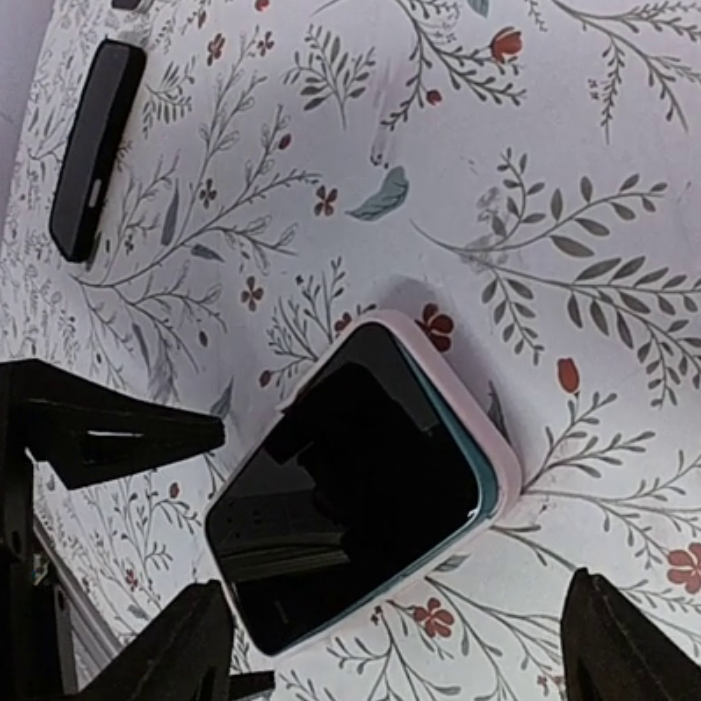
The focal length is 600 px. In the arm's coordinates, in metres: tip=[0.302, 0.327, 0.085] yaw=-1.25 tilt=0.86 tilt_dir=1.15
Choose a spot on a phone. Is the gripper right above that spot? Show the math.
Phone: pixel (380, 468)
Going straight down, the gripper lands at: (578, 514)
Error right in the picture ≈ -0.057 m
Error up in the picture ≈ 0.013 m
Picture right, in the arm's axes = (cos(yaw), sin(yaw)) = (cos(-1.25), sin(-1.25)) = (0.315, -0.949)
Picture up, in the arm's axes = (-sin(yaw), cos(yaw)) = (0.949, 0.315)
Move = error right · picture right + error up · picture up = -0.057 · (0.315, -0.949) + 0.013 · (0.949, 0.315) = (-0.006, 0.058) m
New position = tip + move = (0.302, 0.327) + (-0.006, 0.058) = (0.296, 0.385) m
Length of the move = √((-0.006)² + 0.058²) = 0.058 m
Lined up (within 0.02 m)? 0.058 ≥ 0.02, so no
